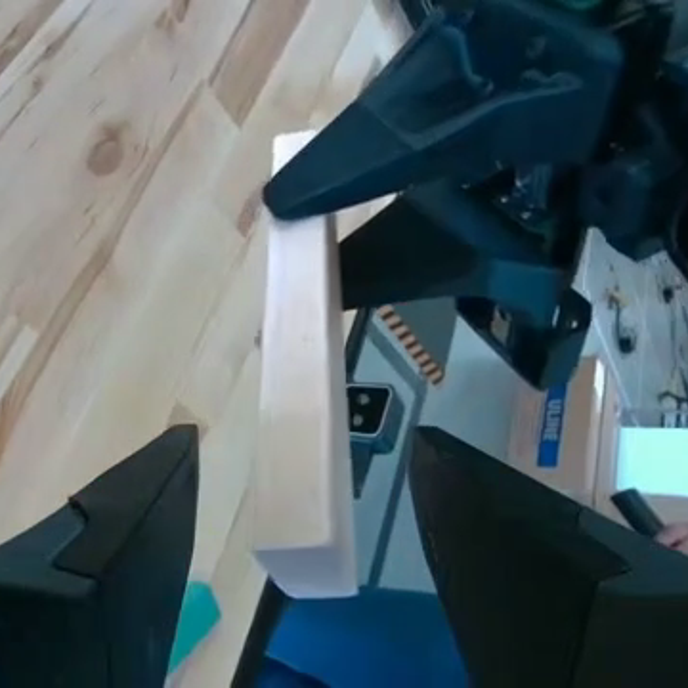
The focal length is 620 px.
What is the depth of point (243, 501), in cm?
41.4
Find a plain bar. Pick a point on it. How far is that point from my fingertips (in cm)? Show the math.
Where the fingertips would meet: at (315, 458), depth ≈ 11.0 cm
Plain bar: at (295, 390), depth ≈ 12.4 cm
Forward = object depth - fingertip depth = 12.4 - 11.0 = 1.4 cm
Right of the fingertips ≈ -0.3 cm
Down from the fingertips ≈ -1.1 cm
Total distance = sqrt(forward^2 + right^2 + down^2) = sqrt(1.4^2 + (-0.3)^2 + (-1.1)^2) = 1.8 cm
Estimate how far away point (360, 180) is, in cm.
15.1
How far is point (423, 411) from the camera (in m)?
2.429
